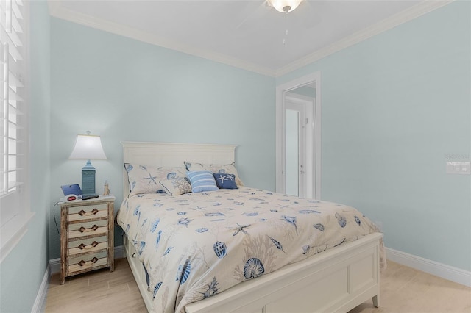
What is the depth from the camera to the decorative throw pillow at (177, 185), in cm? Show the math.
Edges: (163, 189), (189, 183)
Actual span parallel to the image plane ≈ 29.3 cm
Apparent span = √((189 − 163)² + (189 − 183)²) = 27 px
Focal length ≈ 230 px
Distance = focal length × actual span ÷ apparent span = 230 × 29.3 ÷ 27 = 249.6 cm
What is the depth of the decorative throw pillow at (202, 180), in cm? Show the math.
Edges: (187, 172), (218, 188)
Actual span parallel to the image plane ≈ 41.2 cm
Apparent span = √((218 − 187)² + (188 − 172)²) = 35 px
Distance = focal length × actual span ÷ apparent span = 230 × 41.2 ÷ 35 = 270.7 cm
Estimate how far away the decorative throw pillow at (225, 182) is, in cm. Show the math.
Edges: (213, 173), (238, 188)
Actual span parallel to the image plane ≈ 35.9 cm
Apparent span = √((238 − 213)² + (188 − 173)²) = 29 px
Distance = focal length × actual span ÷ apparent span = 230 × 35.9 ÷ 29 = 284.7 cm
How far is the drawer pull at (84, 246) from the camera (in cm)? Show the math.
Edges: (77, 247), (98, 243)
Actual span parallel to the image plane ≈ 20.4 cm
Apparent span = √((98 − 77)² + (247 − 243)²) = 21 px
Distance = focal length × actual span ÷ apparent span = 230 × 20.4 ÷ 21 = 223.4 cm
